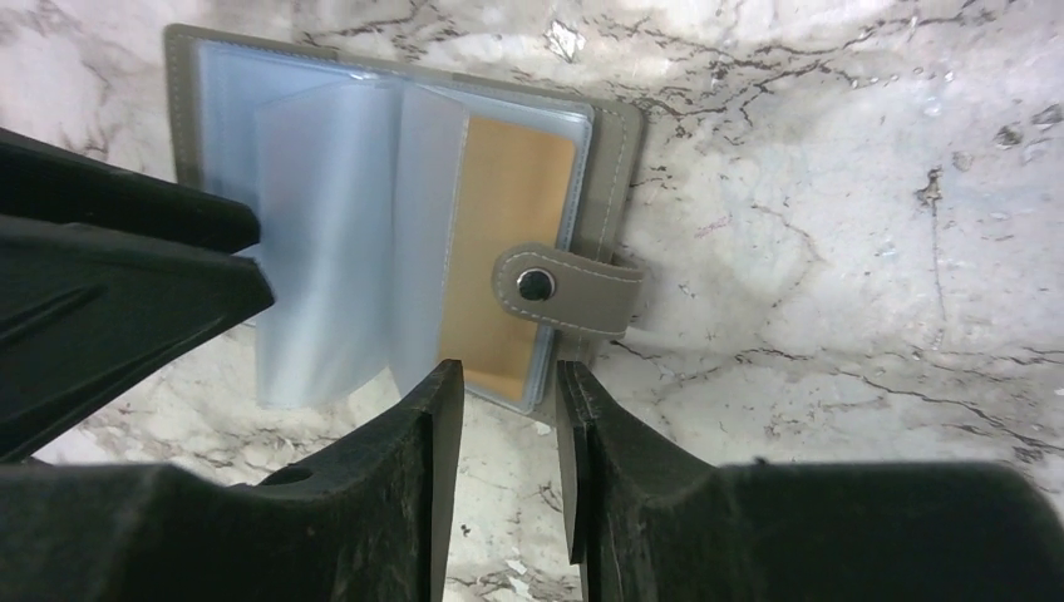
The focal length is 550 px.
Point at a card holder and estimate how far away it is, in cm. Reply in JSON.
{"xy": [408, 169], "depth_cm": 17.4}
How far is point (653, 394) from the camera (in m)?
0.17
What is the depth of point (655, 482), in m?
0.07
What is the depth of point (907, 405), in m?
0.14
